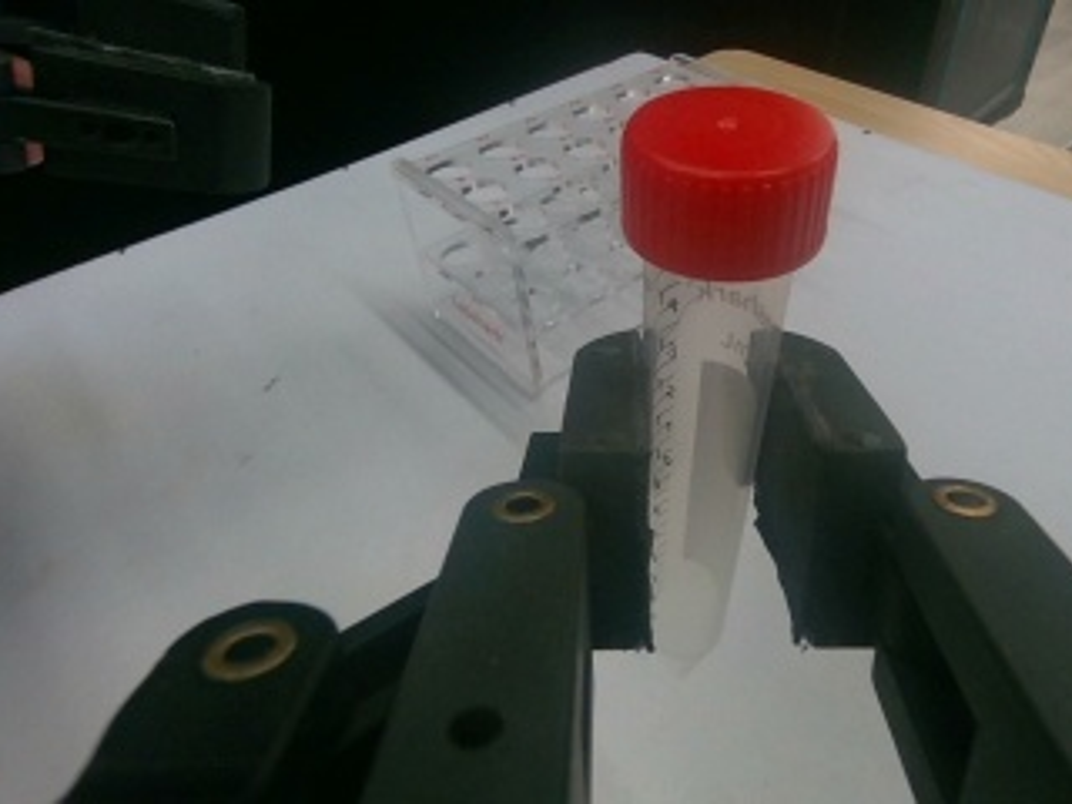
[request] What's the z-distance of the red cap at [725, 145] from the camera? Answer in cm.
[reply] I'd say 6.4 centimetres.
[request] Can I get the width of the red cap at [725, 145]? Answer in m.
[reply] 0.019 metres
